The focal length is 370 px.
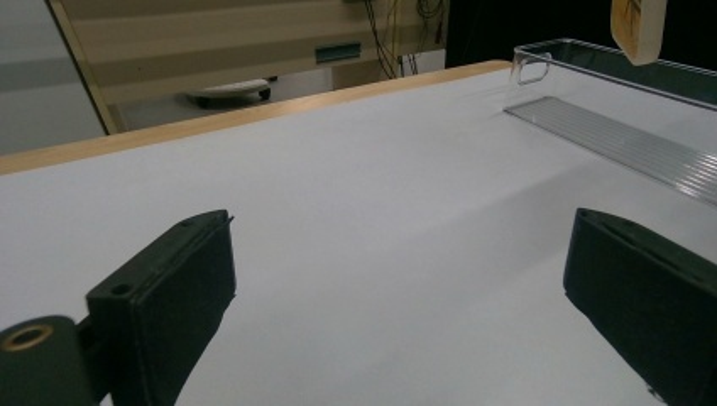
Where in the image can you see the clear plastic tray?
(624, 119)

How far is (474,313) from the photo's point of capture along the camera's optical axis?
0.210m

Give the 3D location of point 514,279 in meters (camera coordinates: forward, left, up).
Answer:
(0.231, -0.098, -0.048)

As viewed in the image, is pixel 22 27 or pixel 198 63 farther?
pixel 198 63

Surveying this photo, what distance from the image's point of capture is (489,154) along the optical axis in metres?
0.360

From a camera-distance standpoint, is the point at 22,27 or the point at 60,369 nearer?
the point at 60,369

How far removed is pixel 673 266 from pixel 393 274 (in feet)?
0.568

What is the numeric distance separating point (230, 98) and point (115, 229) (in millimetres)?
1927

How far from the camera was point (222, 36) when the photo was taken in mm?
1291

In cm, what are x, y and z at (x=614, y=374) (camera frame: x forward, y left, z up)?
(18.1, -12.7, -8.5)

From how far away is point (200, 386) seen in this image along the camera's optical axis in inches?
6.93

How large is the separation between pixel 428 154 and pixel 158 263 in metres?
0.317

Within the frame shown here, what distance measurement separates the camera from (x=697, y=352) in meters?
0.065

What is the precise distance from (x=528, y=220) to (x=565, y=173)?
0.300 ft

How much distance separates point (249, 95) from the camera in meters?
2.050

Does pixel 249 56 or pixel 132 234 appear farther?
pixel 249 56

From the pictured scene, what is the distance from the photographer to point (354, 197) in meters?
0.302

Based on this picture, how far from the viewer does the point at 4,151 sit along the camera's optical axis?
1118 millimetres
